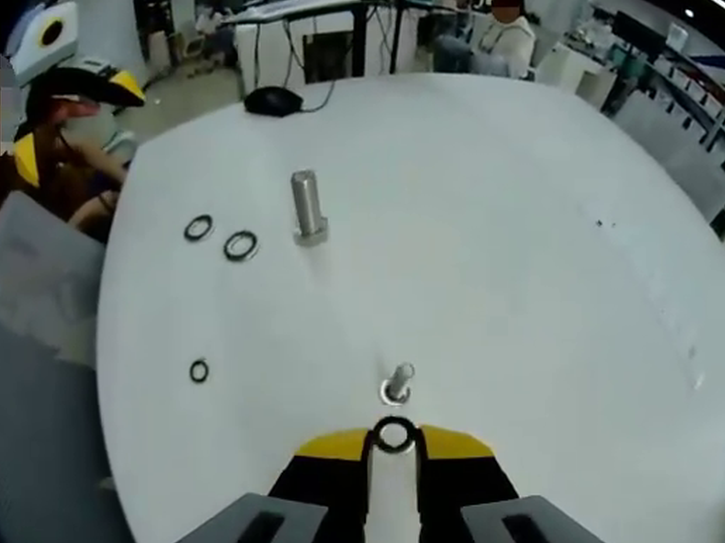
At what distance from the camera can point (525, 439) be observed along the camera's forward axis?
0.17m

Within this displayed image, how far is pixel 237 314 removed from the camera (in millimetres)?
224

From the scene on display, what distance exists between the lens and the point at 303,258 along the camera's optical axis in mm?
254

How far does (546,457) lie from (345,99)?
54.5cm

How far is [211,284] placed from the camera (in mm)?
240

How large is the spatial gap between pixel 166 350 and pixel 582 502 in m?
0.36

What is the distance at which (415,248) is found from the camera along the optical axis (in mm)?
261

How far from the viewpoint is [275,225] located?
0.28 metres

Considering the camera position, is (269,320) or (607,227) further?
(607,227)

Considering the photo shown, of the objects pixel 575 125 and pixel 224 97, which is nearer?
pixel 575 125

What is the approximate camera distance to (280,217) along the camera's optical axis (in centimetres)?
28.3

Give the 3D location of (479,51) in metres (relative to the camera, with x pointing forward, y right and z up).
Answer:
(1.515, 0.746, 1.536)

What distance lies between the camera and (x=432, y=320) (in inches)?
8.72

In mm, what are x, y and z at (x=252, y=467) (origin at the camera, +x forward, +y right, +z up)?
(158, -77, -128)

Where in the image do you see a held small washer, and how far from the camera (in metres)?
[396, 435], 0.172 metres

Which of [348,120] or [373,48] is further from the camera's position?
[373,48]

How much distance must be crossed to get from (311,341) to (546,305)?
7.99 inches

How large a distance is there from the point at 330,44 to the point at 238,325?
2547mm
